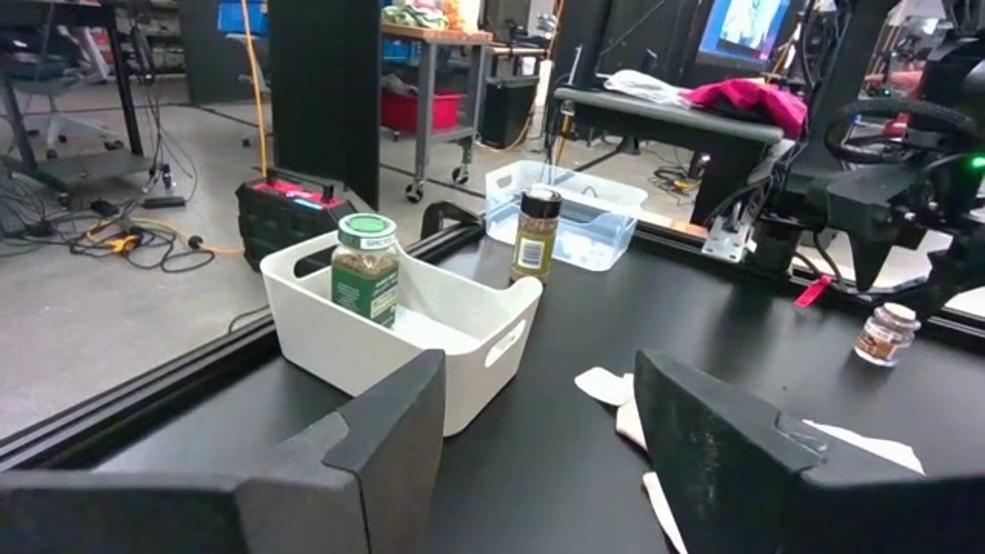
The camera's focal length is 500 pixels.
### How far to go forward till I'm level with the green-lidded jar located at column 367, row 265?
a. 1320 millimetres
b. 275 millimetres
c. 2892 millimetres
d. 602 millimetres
b

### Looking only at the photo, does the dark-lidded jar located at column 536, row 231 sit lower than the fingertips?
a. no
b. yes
a

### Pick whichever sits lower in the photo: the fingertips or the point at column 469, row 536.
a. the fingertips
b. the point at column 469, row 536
b

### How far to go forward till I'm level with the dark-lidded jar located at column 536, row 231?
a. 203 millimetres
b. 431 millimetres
b

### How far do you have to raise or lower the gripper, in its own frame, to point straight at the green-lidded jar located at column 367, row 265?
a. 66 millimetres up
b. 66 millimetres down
b

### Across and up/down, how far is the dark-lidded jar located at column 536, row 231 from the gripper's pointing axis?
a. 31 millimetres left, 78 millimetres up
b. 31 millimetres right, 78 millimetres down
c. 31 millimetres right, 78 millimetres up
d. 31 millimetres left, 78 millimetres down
b

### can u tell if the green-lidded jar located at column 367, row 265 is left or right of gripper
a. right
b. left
b

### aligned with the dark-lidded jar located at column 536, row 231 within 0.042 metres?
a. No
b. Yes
a

